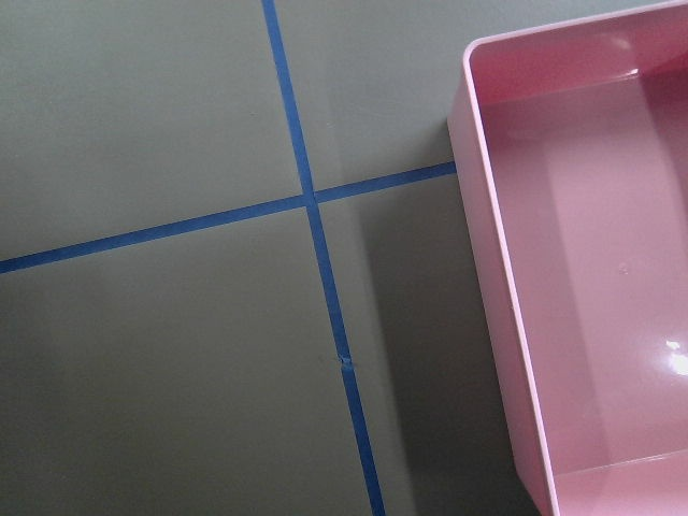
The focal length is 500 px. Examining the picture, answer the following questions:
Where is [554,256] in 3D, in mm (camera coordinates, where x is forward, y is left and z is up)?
(400, -168, 4)

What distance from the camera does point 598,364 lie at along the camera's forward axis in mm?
396

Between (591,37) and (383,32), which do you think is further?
(383,32)

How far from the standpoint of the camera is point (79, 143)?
41.3cm

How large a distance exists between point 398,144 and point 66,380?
33.1 centimetres

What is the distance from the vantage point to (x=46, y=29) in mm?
418

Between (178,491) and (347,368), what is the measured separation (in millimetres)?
167

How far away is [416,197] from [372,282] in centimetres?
7.8

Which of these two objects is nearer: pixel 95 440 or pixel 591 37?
pixel 591 37

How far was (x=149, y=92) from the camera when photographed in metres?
0.41

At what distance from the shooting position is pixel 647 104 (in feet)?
1.32

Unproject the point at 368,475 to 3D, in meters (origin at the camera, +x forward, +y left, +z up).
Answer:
(0.398, -0.019, -0.171)

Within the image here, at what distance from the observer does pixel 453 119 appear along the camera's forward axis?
384 mm

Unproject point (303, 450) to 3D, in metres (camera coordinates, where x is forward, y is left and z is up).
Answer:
(0.400, 0.033, -0.152)

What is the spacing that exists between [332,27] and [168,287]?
25.4 cm

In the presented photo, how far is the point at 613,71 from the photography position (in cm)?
39.2

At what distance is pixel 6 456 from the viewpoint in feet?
1.32

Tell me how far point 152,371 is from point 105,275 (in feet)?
0.28

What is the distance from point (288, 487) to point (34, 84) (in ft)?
1.29

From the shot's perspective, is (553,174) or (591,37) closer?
(591,37)

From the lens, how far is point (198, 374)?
1.325ft
